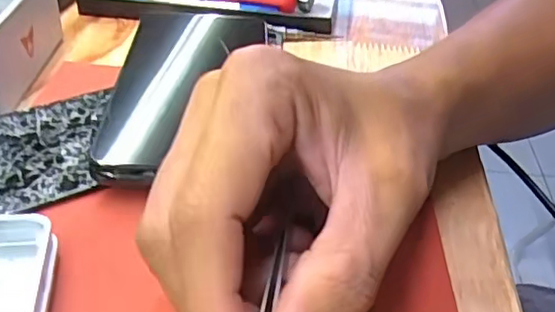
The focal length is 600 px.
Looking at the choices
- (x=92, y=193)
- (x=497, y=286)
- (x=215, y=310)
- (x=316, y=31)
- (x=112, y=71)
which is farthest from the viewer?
(x=316, y=31)

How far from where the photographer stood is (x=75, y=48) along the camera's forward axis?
14.87 inches

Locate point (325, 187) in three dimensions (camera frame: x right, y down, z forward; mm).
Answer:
(15, 10, 182)

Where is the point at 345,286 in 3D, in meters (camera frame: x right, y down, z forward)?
(0.018, 0.034, 0.157)

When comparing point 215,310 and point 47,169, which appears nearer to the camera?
point 215,310

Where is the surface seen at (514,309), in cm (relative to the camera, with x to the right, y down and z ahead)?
(9.0, 5.8, 22.2)

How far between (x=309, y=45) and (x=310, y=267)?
257 mm

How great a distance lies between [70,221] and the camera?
24.7 cm

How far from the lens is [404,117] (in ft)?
0.626

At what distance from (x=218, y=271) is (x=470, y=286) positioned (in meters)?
0.121

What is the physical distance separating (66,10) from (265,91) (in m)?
0.296

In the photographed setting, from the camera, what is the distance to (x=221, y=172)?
15.9 centimetres

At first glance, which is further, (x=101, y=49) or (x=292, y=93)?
(x=101, y=49)

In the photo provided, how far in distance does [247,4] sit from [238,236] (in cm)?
27.1

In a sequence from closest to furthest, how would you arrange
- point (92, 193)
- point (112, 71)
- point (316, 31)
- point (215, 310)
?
point (215, 310) → point (92, 193) → point (112, 71) → point (316, 31)

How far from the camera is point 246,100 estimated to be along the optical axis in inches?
6.53

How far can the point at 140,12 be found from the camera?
1.321 ft

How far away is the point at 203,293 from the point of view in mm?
154

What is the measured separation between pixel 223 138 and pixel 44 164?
0.136 metres

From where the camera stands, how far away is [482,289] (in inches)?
9.08

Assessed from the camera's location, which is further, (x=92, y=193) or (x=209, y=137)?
(x=92, y=193)

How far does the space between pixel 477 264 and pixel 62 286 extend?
0.158m

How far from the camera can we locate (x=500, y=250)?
24.8 centimetres
